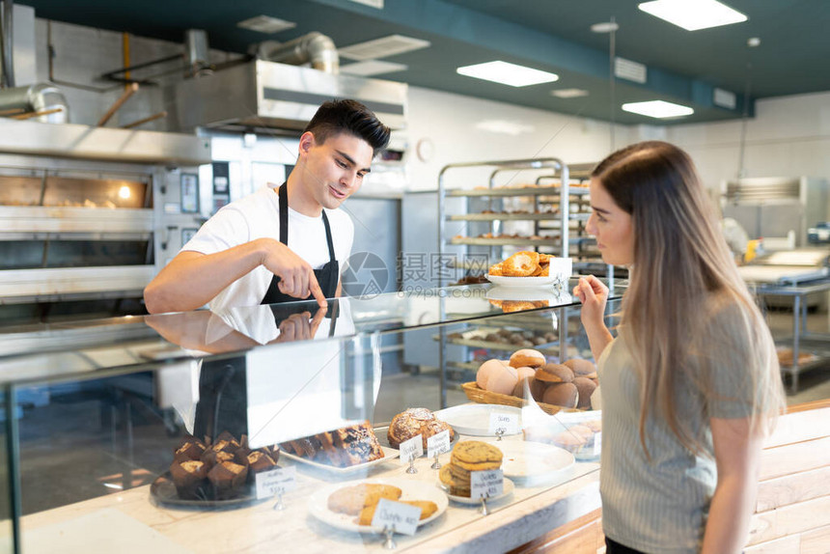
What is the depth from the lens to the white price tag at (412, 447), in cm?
151.4
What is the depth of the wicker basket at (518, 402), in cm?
177.9
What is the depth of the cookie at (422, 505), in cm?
124.2
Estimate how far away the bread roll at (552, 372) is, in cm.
176.6
